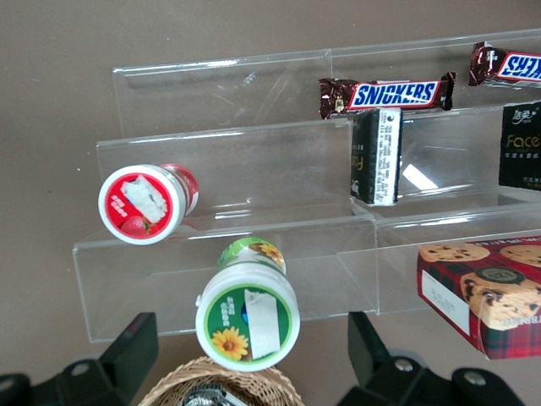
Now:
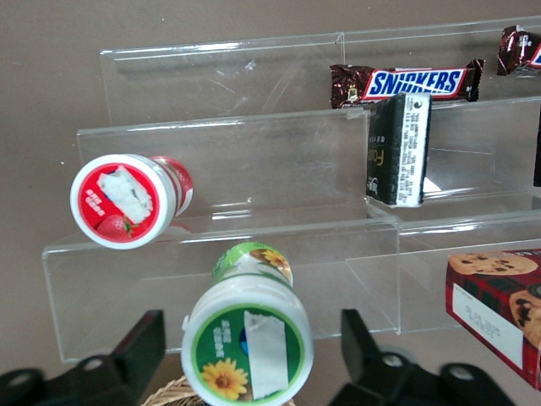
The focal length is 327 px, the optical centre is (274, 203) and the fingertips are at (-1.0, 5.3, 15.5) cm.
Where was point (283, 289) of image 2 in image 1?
[275, 273]
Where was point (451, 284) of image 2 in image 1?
[421, 271]
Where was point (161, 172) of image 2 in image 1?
[174, 180]
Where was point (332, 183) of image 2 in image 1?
[321, 185]
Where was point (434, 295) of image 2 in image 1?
[409, 282]
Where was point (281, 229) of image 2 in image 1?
[276, 226]
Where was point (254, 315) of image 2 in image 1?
[252, 292]
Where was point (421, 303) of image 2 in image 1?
[397, 288]
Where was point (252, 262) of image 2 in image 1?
[250, 253]
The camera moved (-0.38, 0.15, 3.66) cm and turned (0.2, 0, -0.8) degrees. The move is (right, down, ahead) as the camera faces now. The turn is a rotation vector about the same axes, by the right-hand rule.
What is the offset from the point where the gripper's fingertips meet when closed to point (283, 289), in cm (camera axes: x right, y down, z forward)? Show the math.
In image 1: (275, 273)
Lens distortion: small
With the camera's turn undone = (275, 273) rotated by (-0.2, 0, 0.8) degrees = (274, 274)
Shift in y = 274 - 289 = -15 px
Pixels from centre = 274 - 203 = 71 px
Depth = (focal length * move down - pixels from centre * move ahead) / shift = (327 * 0.15 - 71 * 3.66) / (-15) = (49.05 - 259.86) / (-15) = -210.81 / (-15) = 14.1 cm
Right of the camera = (x - centre x) * depth / focal length = (283 - 274) * 14.1 / 327 = 0.4 cm
Down from the camera = (y - centre y) * depth / focal length = (289 - 203) * 14.1 / 327 = 3.7 cm
Offset = (right, down, depth) - fingertips = (0.4, 3.7, 14.1) - (-1.0, 5.3, 15.5) = (1.4, -1.6, -1.4) cm
Would the fingertips close on that exact spot? maybe
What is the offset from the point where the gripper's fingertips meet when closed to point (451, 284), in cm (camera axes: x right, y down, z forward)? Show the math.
In image 1: (421, 271)
Lens distortion: small
With the camera's turn undone = (421, 271) rotated by (-0.2, 0, 0.8) degrees = (420, 274)
Shift in x = 420 - 451 = -31 px
Pixels from centre = 420 - 274 = 146 px
Depth = (focal length * move right - pixels from centre * move ahead) / shift = (327 * (-0.38) - 146 * 3.66) / (-31) = (-124.26 - 534.36) / (-31) = -658.62 / (-31) = 21.2 cm
Right of the camera = (x - centre x) * depth / focal length = (451 - 274) * 21.2 / 327 = 11.5 cm
Down from the camera = (y - centre y) * depth / focal length = (284 - 203) * 21.2 / 327 = 5.3 cm
Offset = (right, down, depth) - fingertips = (11.5, 5.3, 21.2) - (-1.0, 5.3, 15.5) = (12.5, 0.0, 5.7) cm
Would the fingertips close on that exact spot? no
